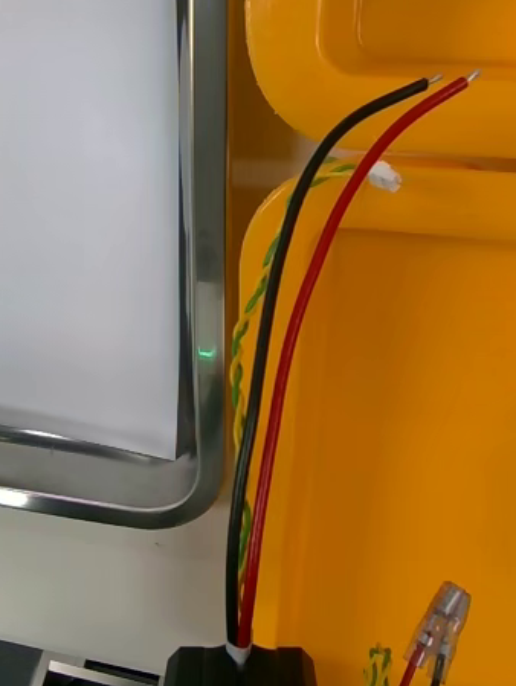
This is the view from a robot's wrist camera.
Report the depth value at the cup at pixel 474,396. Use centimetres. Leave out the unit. not in view
Where in the image do you see any tray, and how far from the camera (in centimetres)? 203,192, 18.8 centimetres
Say the depth of pixel 35,567. Use centimetres. Leave out the unit. 31.5
